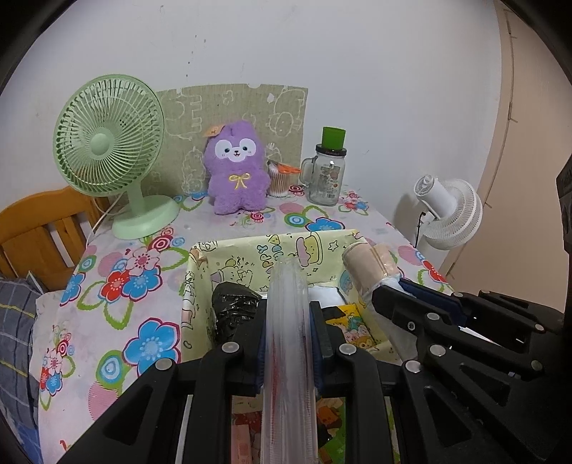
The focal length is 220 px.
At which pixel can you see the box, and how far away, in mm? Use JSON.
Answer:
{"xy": [246, 246], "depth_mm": 230}

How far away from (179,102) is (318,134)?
1.244 ft

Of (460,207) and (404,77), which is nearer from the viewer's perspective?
(404,77)

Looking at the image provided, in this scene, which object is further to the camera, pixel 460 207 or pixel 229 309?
pixel 460 207

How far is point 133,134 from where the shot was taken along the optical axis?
0.792 ft

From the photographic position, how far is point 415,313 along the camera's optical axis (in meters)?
0.10

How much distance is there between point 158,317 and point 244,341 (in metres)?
0.23

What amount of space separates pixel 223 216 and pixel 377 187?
1.803 feet

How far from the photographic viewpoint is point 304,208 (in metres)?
0.50

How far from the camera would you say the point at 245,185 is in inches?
17.27

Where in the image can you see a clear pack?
[288,342]

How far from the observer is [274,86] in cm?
43.3

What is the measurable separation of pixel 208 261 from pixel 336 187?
372 millimetres

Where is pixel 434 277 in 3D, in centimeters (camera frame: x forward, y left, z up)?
(34.9, -27.8, -5.2)

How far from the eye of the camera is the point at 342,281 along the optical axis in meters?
0.29

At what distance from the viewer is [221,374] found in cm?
6.1

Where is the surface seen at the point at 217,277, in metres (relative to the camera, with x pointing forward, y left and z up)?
(0.244, 0.082, -0.032)

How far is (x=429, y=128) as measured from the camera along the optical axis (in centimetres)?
61.2

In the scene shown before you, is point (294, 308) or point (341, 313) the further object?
point (341, 313)
